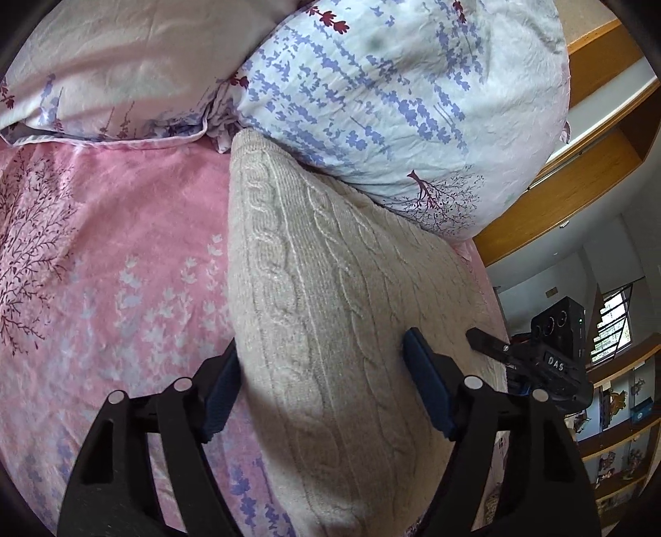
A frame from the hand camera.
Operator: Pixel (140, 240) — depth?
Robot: about 0.100 m
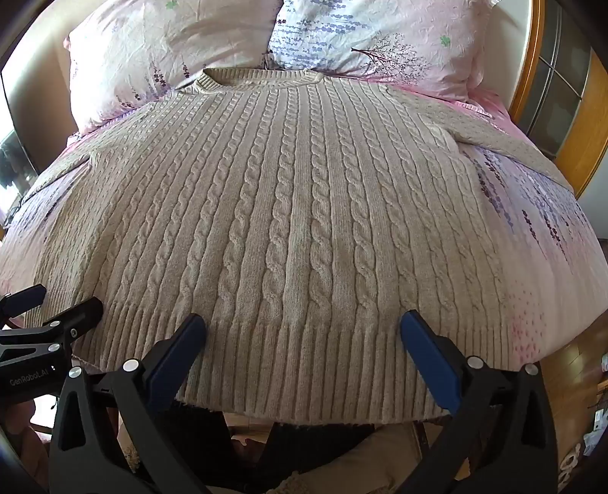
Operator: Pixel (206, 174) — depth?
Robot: about 0.170 m
